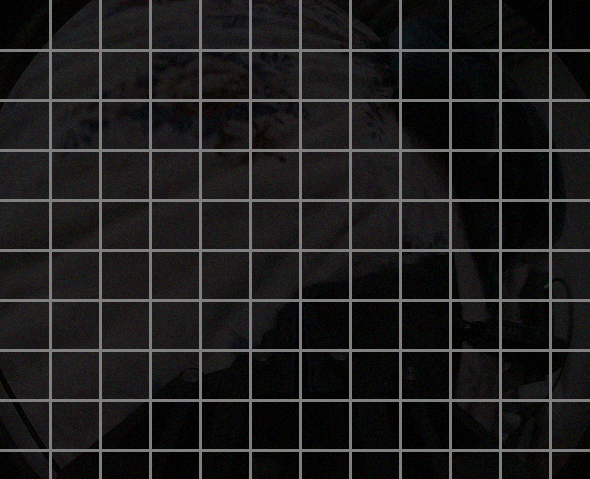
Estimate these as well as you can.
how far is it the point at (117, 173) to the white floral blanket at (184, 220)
approx. 59mm
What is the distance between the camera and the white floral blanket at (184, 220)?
approx. 123mm
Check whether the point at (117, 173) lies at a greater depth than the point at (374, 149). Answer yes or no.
no
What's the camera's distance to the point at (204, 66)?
approx. 158mm
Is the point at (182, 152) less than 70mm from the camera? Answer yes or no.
no
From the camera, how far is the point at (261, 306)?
approx. 138mm
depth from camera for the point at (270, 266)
approx. 148mm
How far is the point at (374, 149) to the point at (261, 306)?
approx. 240mm
